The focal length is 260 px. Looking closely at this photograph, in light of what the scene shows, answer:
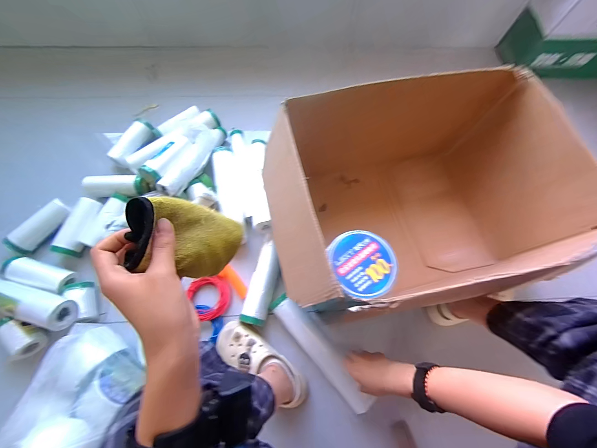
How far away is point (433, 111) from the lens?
74.0cm

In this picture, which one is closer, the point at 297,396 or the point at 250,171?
the point at 297,396

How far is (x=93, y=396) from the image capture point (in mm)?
534

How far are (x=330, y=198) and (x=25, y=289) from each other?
852mm

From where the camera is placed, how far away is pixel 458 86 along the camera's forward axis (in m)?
0.691

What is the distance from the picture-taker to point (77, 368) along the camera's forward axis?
1.835ft

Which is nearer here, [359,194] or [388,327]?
[388,327]

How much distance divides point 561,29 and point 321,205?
1071 mm

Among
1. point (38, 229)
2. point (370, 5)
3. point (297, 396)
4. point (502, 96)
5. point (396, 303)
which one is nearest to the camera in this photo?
point (396, 303)

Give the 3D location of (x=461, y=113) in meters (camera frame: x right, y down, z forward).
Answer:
(0.451, -0.306, 0.718)

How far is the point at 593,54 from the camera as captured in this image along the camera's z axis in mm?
980

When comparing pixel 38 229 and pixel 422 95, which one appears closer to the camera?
pixel 422 95

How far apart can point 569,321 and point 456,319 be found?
29.2cm

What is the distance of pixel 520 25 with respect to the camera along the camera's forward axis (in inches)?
39.94

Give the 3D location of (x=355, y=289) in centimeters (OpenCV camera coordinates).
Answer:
(9.9, 11.4, 45.2)

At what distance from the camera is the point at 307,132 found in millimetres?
800

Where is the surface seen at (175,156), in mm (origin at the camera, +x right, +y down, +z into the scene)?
(-373, -205, 789)

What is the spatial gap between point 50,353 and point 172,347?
1.743 ft

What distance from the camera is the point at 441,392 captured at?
0.344 m

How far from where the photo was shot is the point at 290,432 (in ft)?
2.012

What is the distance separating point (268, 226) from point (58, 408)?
559mm

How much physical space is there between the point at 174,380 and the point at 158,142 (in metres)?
0.793

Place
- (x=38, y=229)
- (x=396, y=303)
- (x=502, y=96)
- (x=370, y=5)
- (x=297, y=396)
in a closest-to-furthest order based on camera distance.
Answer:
1. (x=396, y=303)
2. (x=297, y=396)
3. (x=502, y=96)
4. (x=38, y=229)
5. (x=370, y=5)
